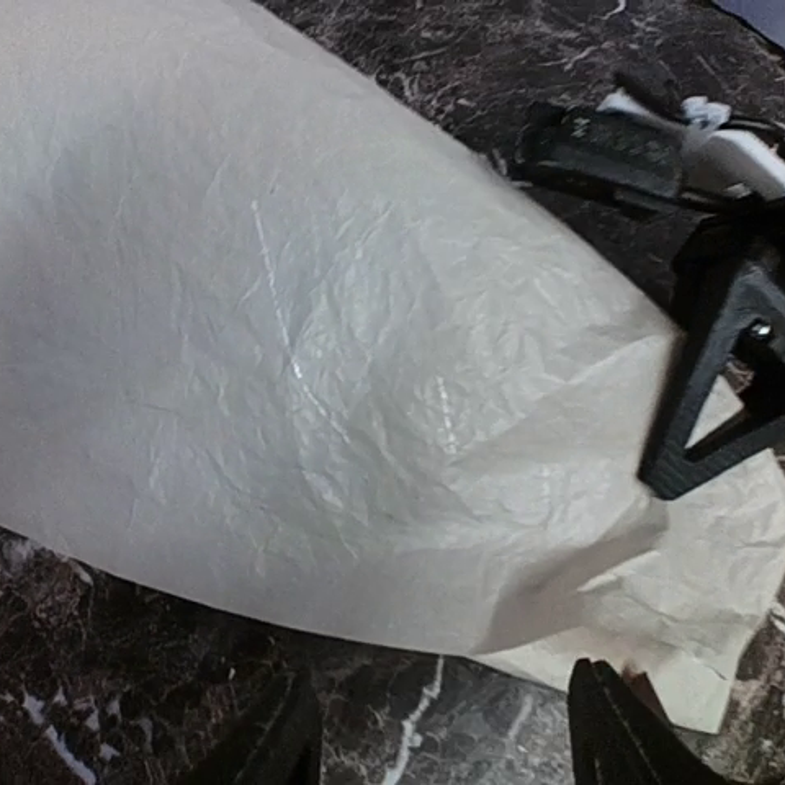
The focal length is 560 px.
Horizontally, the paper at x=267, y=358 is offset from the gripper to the left.
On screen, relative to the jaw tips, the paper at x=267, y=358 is higher.
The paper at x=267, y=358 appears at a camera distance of 0.15 meters.
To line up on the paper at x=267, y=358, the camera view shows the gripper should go up.
